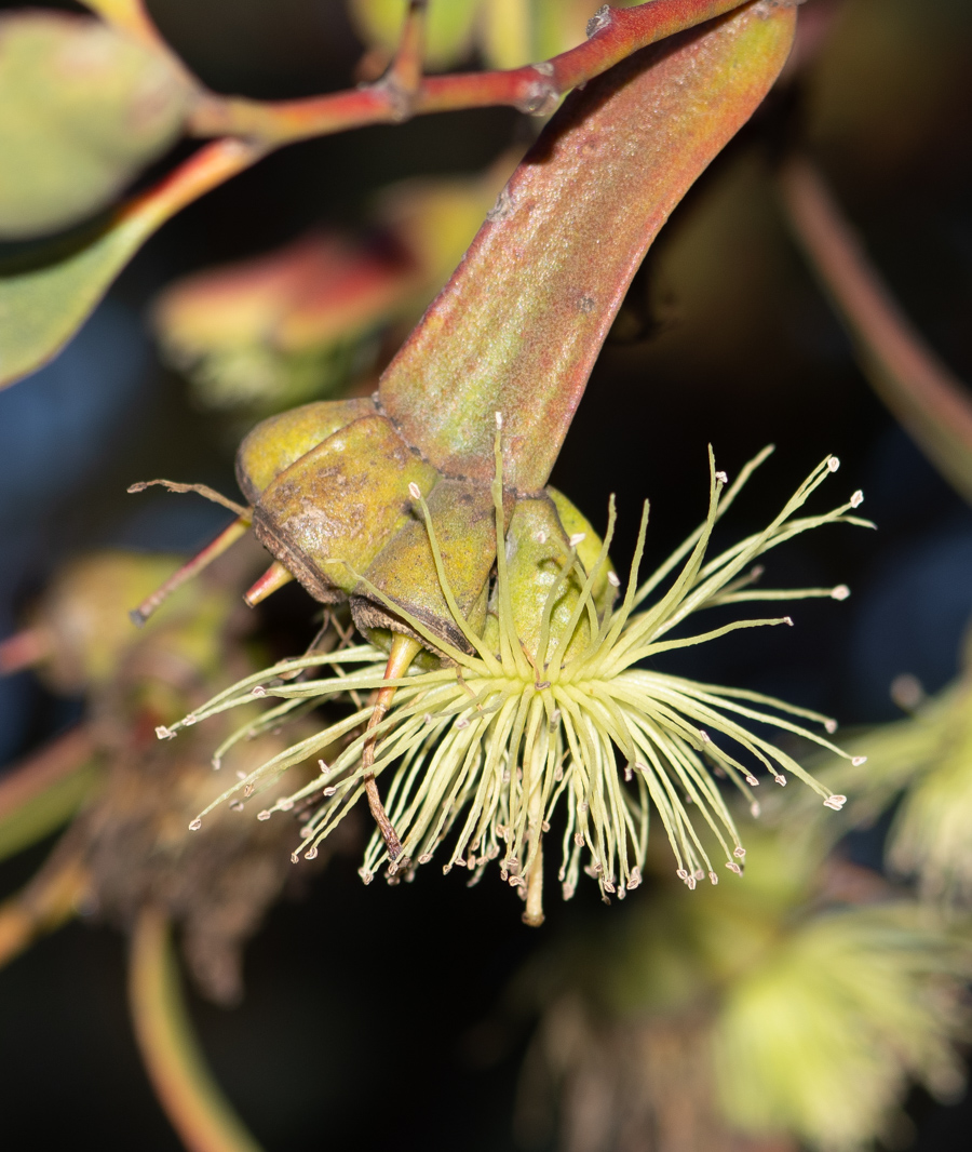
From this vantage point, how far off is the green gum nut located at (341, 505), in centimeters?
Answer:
The distance from the camera to the green gum nut located at (341, 505) is 8.1 centimeters.
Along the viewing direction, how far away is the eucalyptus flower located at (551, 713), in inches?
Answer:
The eucalyptus flower located at (551, 713) appears at a camera distance of 3.4 inches.
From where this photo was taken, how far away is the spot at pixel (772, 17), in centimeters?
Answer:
The spot at pixel (772, 17) appears at a camera distance of 8.4 centimeters.
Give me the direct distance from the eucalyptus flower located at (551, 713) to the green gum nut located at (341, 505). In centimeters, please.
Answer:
The green gum nut located at (341, 505) lies at a distance from the eucalyptus flower located at (551, 713) of about 1.5 centimeters.
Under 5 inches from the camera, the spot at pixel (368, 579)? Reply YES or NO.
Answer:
YES.
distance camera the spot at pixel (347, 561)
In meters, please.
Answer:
The spot at pixel (347, 561) lies at roughly 0.081 meters from the camera.
